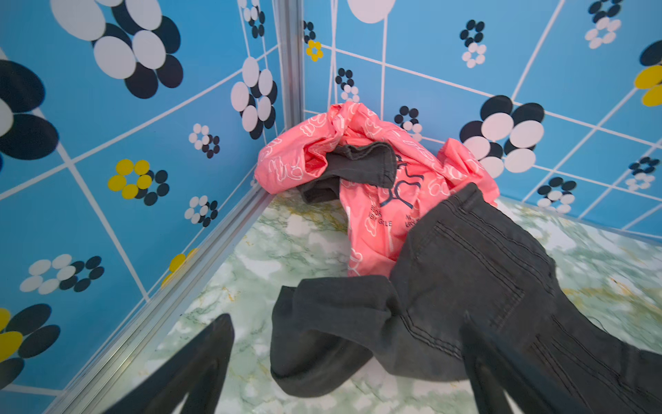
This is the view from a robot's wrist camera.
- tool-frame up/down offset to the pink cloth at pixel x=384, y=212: down: 0.09 metres
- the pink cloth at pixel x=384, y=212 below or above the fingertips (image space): above
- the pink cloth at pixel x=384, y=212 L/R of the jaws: right
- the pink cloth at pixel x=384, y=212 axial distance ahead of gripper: 0.24 metres
